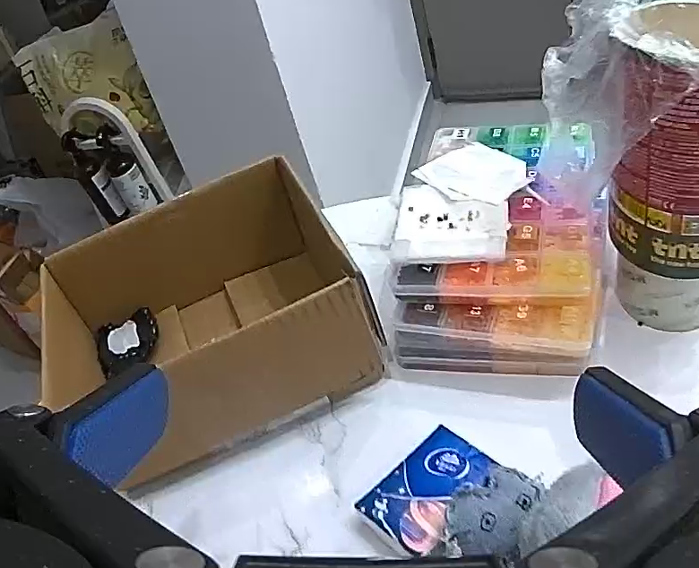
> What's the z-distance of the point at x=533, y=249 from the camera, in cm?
42.0
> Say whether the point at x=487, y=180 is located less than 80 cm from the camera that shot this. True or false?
true
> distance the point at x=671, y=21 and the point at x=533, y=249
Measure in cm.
17.0
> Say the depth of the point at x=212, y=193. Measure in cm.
48.6
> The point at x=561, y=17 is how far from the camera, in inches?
67.8
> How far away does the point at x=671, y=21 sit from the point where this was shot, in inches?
12.1
